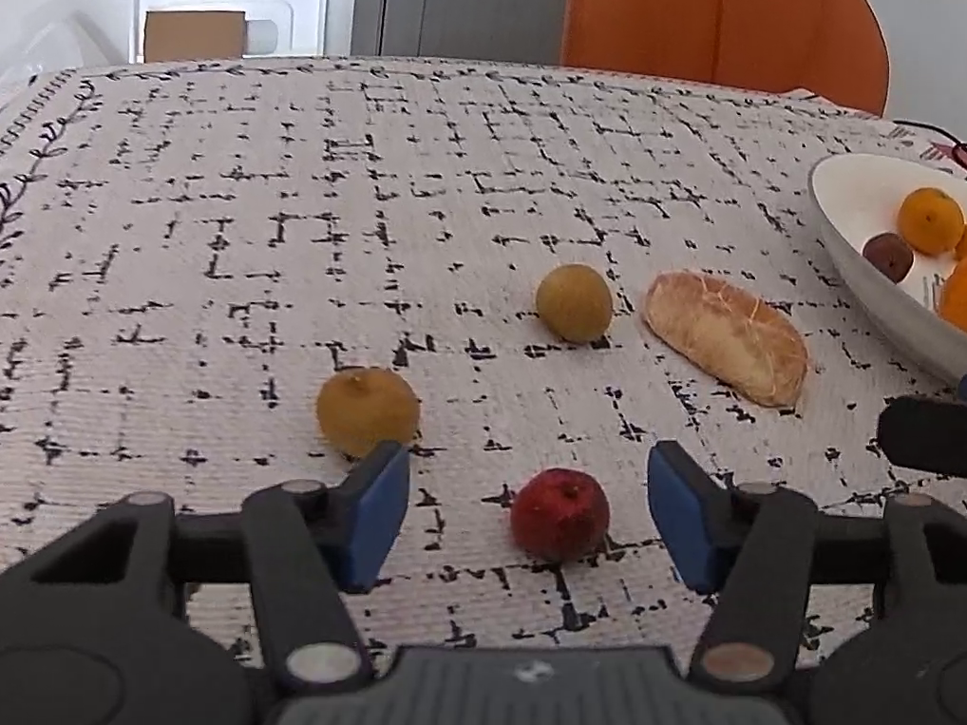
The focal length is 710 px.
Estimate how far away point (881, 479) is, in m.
0.213
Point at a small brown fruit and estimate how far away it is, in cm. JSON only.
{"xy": [368, 407], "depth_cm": 18.0}
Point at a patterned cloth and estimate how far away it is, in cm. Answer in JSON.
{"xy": [124, 295], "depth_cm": 21.8}
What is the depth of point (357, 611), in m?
0.151
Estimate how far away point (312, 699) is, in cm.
5.2
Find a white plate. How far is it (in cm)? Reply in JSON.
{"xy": [859, 192], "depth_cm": 34.8}
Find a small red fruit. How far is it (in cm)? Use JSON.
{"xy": [558, 518], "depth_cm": 16.6}
